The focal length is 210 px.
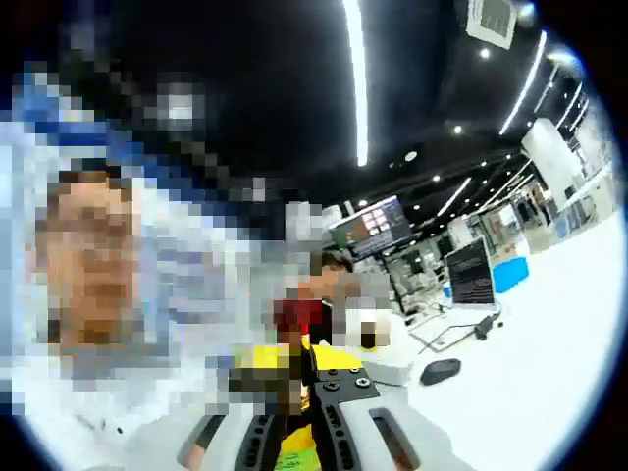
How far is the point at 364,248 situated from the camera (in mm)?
1658

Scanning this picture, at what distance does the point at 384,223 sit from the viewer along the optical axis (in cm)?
159.2
